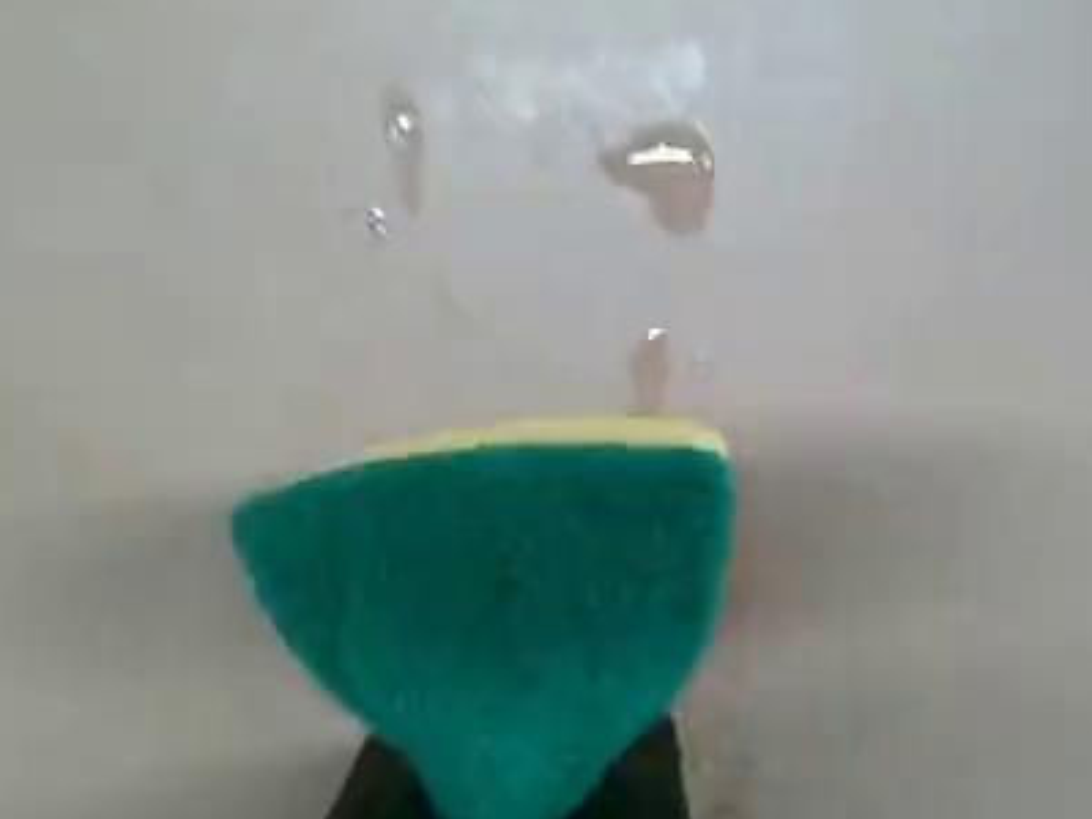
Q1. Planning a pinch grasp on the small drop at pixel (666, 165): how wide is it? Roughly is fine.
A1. 19 millimeters

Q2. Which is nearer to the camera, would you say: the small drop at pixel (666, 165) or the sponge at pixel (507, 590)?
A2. the sponge

